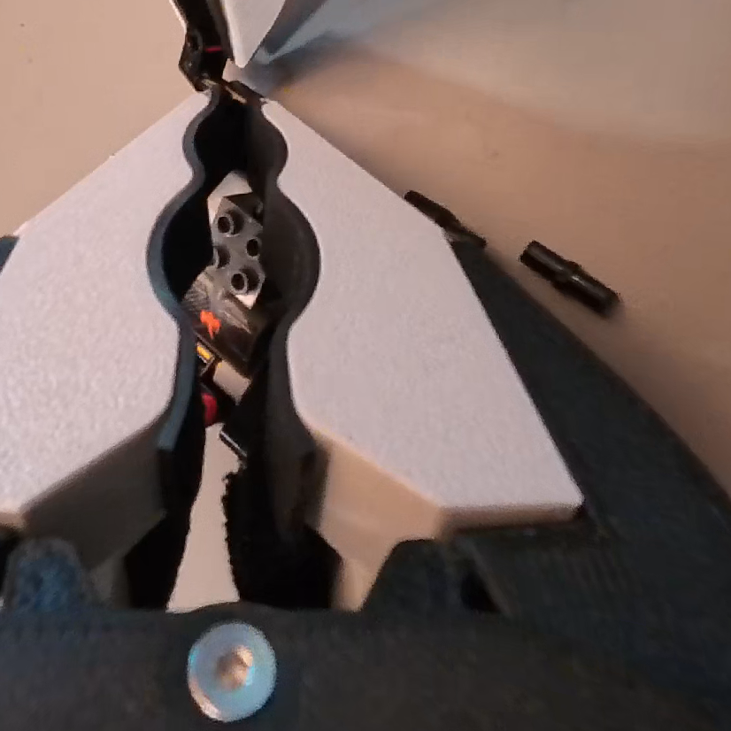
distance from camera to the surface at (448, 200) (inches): 5.6
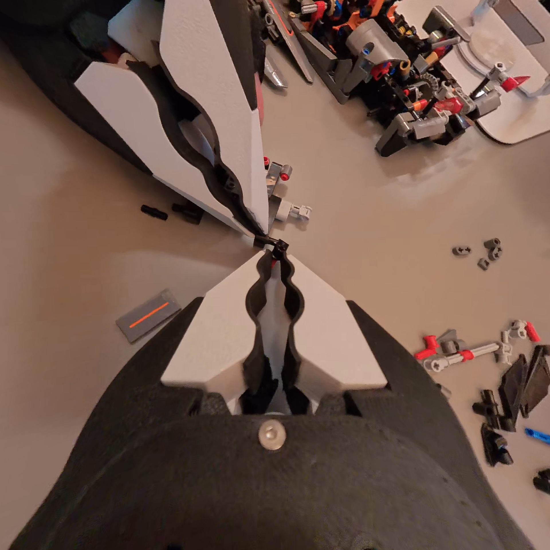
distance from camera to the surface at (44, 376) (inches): 4.8
